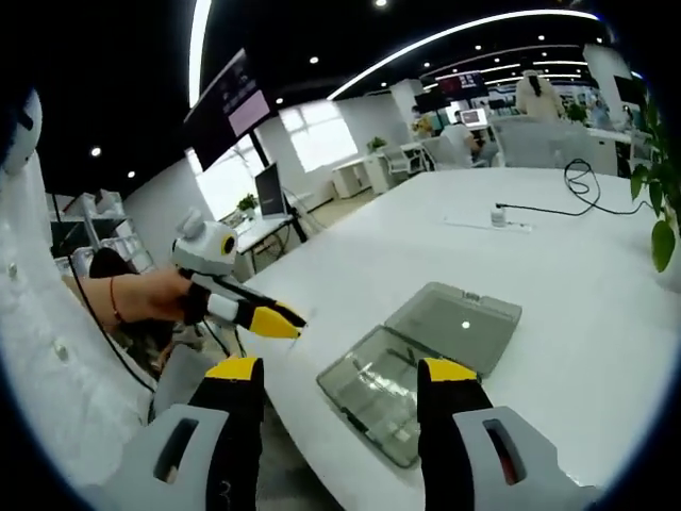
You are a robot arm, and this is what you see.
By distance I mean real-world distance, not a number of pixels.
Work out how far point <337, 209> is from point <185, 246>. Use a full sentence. Point <337, 209> and point <185, 246> are 4.3 meters apart.
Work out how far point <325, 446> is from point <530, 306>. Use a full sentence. Point <325, 446> and point <530, 306> are 0.3 meters apart.
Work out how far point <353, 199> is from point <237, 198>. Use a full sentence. Point <353, 199> and point <237, 198> are 2.5 meters apart.
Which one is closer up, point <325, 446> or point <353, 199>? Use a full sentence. In this photo, of point <325, 446> and point <353, 199>, the one closer to the camera is point <325, 446>.
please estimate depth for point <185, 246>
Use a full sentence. The estimated depth of point <185, 246> from the camera is 0.2 meters.
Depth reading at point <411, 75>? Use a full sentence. Point <411, 75> lies at roughly 4.2 meters from the camera.
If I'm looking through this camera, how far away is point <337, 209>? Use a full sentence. Point <337, 209> lies at roughly 4.4 meters from the camera.
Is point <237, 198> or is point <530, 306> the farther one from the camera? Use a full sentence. Measured from the camera, the farther of point <237, 198> and point <530, 306> is point <237, 198>.
